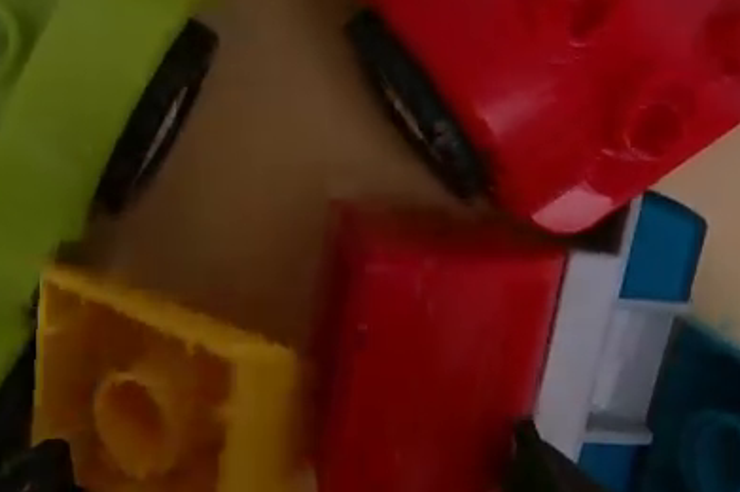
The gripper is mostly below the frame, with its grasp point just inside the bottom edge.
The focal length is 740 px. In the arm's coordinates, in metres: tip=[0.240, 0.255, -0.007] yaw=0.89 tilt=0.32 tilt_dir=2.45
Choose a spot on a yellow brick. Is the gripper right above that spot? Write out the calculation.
Yellow brick: at (139, 417)
Going straight down, the gripper lands at: (286, 483)
Gap right in the picture ≈ -0.018 m
Gap up in the picture ≈ 0.011 m
Picture right, in the arm's axes = (cos(yaw), sin(yaw)) = (cos(0.89), sin(0.89)) = (0.629, 0.777)
Picture up, in the arm's axes = (-sin(yaw), cos(yaw)) = (-0.777, 0.629)
Move = gap right · picture right + gap up · picture up = -0.018 · (0.629, 0.777) + 0.011 · (-0.777, 0.629) = (-0.020, -0.007) m
New position = tip + move = (0.240, 0.255) + (-0.020, -0.007) = (0.220, 0.248) m
Distance to move = √((-0.020)² + (-0.007)²) = 0.021 m
Lined up (within 0.02 m)? 0.021 ≥ 0.02, so no
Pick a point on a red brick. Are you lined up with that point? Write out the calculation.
Red brick: at (438, 360)
Going straight down, the gripper lands at: (286, 483)
Gap right in the picture ≈ 0.018 m
Gap up in the picture ≈ 0.018 m
Picture right, in the arm's axes = (cos(yaw), sin(yaw)) = (cos(0.89), sin(0.89)) = (0.629, 0.777)
Picture up, in the arm's axes = (-sin(yaw), cos(yaw)) = (-0.777, 0.629)
Move = gap right · picture right + gap up · picture up = 0.018 · (0.629, 0.777) + 0.018 · (-0.777, 0.629) = (-0.003, 0.025) m
New position = tip + move = (0.240, 0.255) + (-0.003, 0.025) = (0.237, 0.280) m
Distance to move = √((-0.003)² + 0.025²) = 0.025 m
Lined up (within 0.02 m)? 0.025 ≥ 0.02, so no
